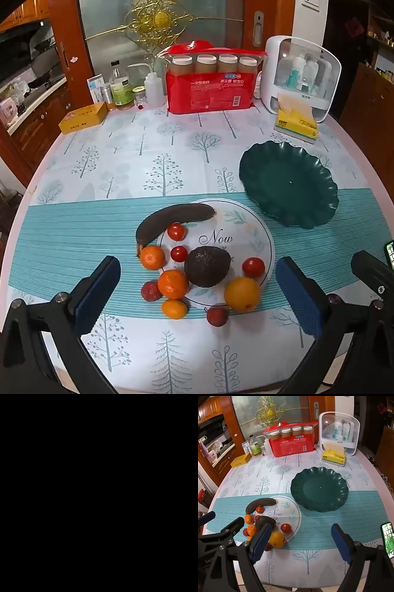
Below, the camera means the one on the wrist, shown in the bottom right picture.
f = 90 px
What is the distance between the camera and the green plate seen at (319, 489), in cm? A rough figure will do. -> 38 centimetres.
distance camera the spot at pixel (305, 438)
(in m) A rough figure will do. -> 0.50 metres.
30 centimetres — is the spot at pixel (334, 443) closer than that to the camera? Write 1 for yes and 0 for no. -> 0
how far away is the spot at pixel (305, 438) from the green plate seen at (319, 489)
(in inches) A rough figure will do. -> 14 inches.
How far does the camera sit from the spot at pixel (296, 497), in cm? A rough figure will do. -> 35 centimetres.
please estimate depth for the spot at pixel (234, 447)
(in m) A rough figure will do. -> 1.41 metres.
